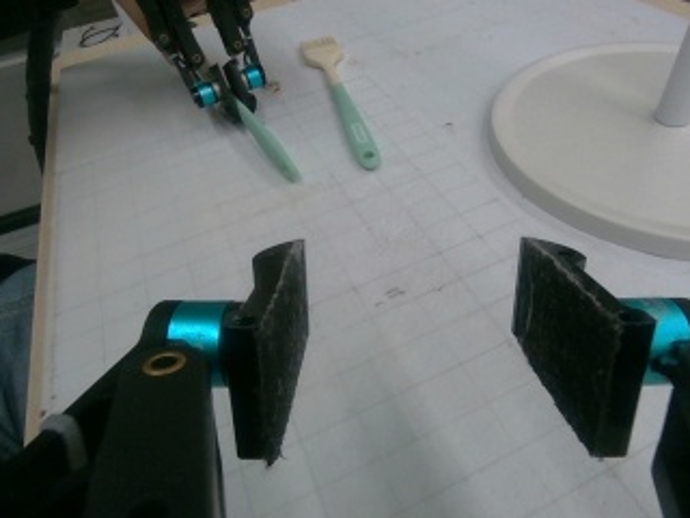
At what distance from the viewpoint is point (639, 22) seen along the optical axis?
375 mm

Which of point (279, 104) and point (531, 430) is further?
point (279, 104)

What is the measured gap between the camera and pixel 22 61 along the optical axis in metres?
2.223

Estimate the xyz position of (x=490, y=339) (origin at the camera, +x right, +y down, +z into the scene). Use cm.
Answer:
(6.2, 3.4, 19.6)

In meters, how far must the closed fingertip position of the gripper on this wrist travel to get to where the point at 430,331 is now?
0.098

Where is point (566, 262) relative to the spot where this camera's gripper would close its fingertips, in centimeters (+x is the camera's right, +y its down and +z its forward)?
(2.9, -0.8, -2.3)

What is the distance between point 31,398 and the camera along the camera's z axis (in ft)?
0.702

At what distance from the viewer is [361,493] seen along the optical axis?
16.4 centimetres

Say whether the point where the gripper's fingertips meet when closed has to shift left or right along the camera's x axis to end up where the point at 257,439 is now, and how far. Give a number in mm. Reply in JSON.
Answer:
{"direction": "left", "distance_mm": 28}

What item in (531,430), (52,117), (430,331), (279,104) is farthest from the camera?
(52,117)

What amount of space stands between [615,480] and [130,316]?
0.717 ft

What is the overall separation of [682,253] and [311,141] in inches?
8.81

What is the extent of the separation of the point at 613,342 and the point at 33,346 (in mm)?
256

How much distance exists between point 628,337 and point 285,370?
57mm

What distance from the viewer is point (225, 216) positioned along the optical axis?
27.8cm

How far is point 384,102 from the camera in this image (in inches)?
13.40

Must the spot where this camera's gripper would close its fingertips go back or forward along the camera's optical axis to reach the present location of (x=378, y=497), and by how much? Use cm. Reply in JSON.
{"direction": "forward", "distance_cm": 5.0}

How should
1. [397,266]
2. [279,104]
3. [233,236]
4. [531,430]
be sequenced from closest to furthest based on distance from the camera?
1. [531,430]
2. [397,266]
3. [233,236]
4. [279,104]

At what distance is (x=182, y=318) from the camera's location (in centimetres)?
7.9

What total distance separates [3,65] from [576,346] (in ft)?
9.347

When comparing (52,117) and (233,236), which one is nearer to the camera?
(233,236)

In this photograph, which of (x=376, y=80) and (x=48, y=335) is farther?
(x=376, y=80)

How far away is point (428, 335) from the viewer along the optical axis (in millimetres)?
203

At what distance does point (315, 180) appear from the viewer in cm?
28.9

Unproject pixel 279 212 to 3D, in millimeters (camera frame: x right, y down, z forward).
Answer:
(-38, -27, 274)

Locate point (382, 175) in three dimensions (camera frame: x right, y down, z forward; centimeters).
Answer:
(2.3, -5.0, 28.3)

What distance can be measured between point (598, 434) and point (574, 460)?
0.101m
